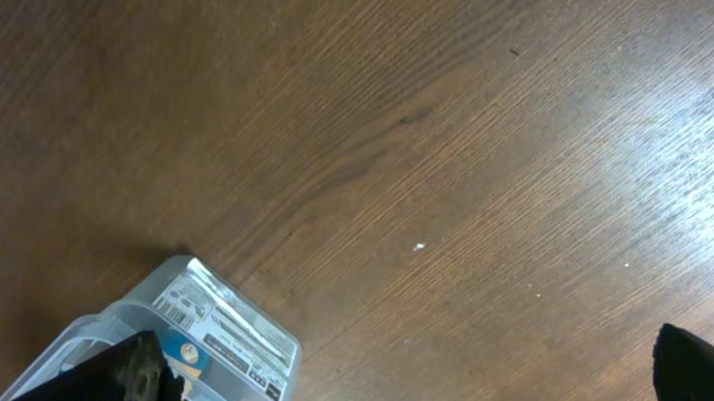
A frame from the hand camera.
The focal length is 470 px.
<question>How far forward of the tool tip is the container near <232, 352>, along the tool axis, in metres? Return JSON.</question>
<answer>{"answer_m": 0.134}</answer>
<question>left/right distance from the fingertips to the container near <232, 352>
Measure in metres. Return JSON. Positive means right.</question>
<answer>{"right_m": -0.092}</answer>
